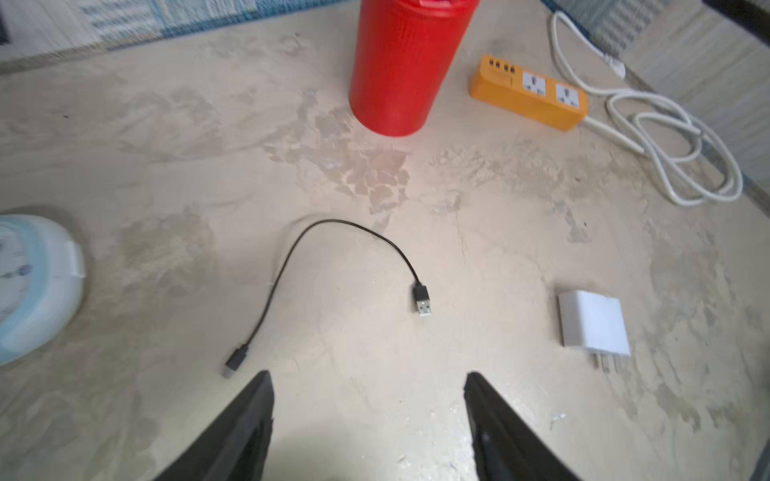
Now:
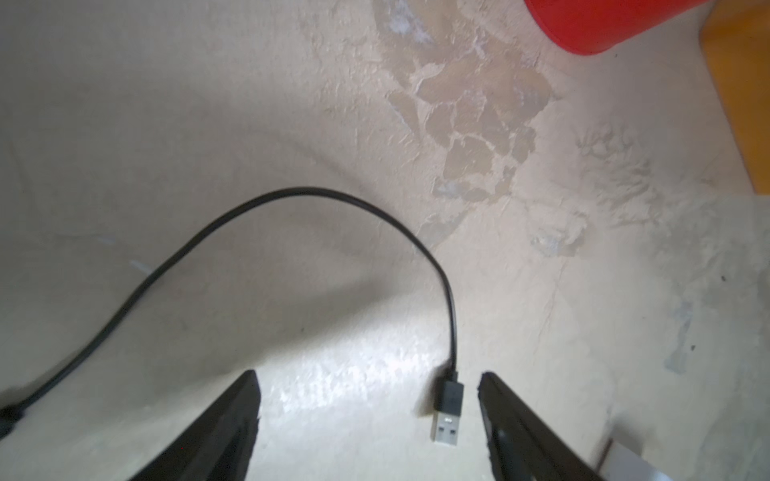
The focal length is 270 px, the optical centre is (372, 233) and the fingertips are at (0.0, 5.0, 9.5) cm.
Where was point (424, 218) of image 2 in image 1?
[371, 224]
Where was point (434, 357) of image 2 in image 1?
[406, 282]
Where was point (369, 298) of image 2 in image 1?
[361, 265]
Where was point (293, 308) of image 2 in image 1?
[330, 281]
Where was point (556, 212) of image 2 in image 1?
[437, 195]
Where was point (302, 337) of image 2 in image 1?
[339, 291]
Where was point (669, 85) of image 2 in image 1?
[466, 119]
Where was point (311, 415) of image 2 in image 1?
[357, 325]
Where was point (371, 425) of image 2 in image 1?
[389, 323]
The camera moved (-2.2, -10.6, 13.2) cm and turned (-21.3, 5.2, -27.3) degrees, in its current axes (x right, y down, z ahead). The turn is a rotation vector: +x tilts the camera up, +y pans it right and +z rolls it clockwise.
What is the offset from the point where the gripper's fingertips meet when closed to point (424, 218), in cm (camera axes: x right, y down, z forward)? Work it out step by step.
In image 1: (371, 224)
Lens distortion: small
Corrected for the turn = (371, 224) rotated by (21.3, -5.2, 27.3) degrees = (376, 116)
Disparity in y = 116 - 218 = -102 px
Pixels from centre = 116 - 233 = -117 px
Depth = (focal length * move down - pixels from centre * move ahead) / disparity = (270 * (-10.6) - (-117) * 13.2) / (-102) = (-2862 - (-1544.4)) / (-102) = -1317.6 / (-102) = 12.9 cm
Right of the camera = (x - centre x) * depth / focal length = (424 - 372) * 12.9 / 270 = 2.5 cm
Down from the camera = (y - centre y) * depth / focal length = (218 - 233) * 12.9 / 270 = -0.7 cm
From the fingertips = (right, down, depth) - fingertips = (2.5, -0.7, 12.9) - (0.0, 5.0, 9.5) = (2.5, -5.7, 3.4) cm
Between the fingers? no
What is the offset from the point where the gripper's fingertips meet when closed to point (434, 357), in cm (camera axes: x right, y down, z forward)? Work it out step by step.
In image 1: (406, 282)
Lens distortion: small
Corrected for the turn = (406, 282) rotated by (21.3, -5.2, 27.3) degrees = (379, 189)
Disparity in y = 189 - 357 = -168 px
Pixels from centre = 189 - 233 = -44 px
Depth = (focal length * move down - pixels from centre * move ahead) / disparity = (270 * (-10.6) - (-44) * 13.2) / (-168) = (-2862 - (-580.8)) / (-168) = -2281.2 / (-168) = 13.6 cm
Right of the camera ≈ 3.1 cm
Down from the camera ≈ 5.9 cm
From the fingertips = (right, down, depth) - fingertips = (3.1, 5.9, 13.6) - (0.0, 5.0, 9.5) = (3.1, 0.9, 4.1) cm
Between the fingers? no
